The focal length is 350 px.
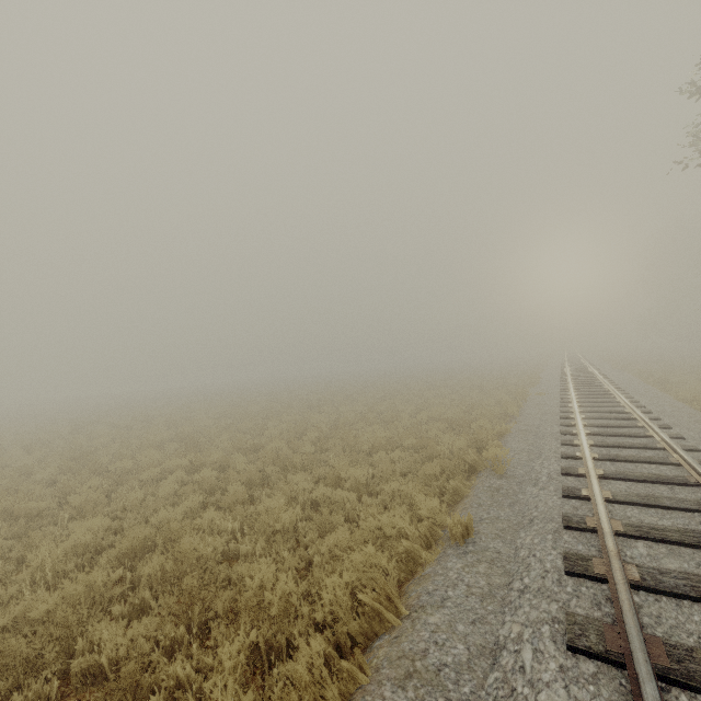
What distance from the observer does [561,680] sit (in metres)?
2.67

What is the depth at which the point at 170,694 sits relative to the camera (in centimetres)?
342

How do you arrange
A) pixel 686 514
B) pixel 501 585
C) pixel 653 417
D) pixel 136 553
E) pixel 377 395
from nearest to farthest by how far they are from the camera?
pixel 501 585
pixel 686 514
pixel 136 553
pixel 653 417
pixel 377 395

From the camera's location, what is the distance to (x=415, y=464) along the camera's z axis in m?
9.13

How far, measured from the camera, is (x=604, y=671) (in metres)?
2.71

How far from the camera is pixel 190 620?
4.27 metres

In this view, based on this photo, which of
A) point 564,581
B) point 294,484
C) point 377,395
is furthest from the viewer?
point 377,395

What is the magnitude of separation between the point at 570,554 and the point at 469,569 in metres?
1.17

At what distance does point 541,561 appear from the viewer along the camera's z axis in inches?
164

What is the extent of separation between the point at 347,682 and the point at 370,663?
325 mm

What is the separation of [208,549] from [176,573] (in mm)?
642

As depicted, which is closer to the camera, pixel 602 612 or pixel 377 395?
pixel 602 612

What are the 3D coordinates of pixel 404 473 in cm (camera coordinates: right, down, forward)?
(139, 315, 897)

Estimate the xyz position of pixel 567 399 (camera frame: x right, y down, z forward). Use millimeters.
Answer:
(9198, 2062, 14828)

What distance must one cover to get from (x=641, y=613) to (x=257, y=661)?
389 cm

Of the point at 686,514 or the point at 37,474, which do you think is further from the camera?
the point at 37,474

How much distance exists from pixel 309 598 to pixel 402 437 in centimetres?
756

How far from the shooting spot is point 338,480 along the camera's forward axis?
8422mm

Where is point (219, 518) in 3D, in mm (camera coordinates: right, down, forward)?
(-2512, 3227, 6727)

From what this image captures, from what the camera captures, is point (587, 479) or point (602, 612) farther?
point (587, 479)

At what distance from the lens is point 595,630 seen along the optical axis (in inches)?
119
